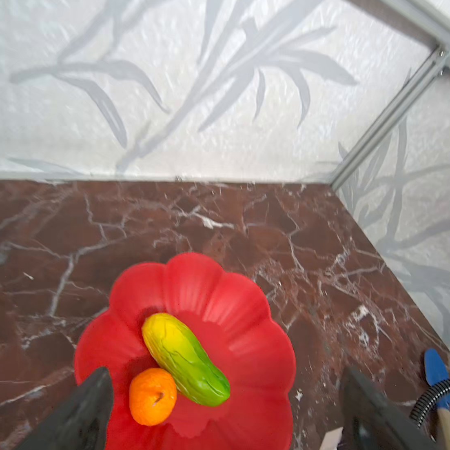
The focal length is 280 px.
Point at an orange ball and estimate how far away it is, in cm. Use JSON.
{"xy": [151, 387], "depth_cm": 28.4}
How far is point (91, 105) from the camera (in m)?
0.412
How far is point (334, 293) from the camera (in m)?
0.537
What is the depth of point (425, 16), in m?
0.475
